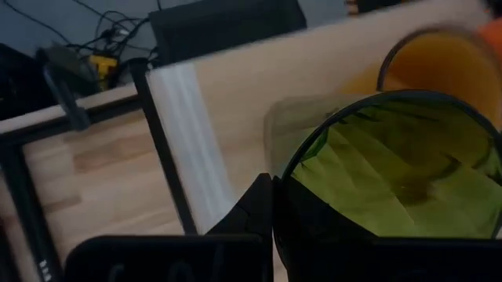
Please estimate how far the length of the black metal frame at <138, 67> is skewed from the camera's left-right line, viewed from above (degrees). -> approximately 75°
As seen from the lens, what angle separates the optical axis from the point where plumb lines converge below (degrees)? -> approximately 6°
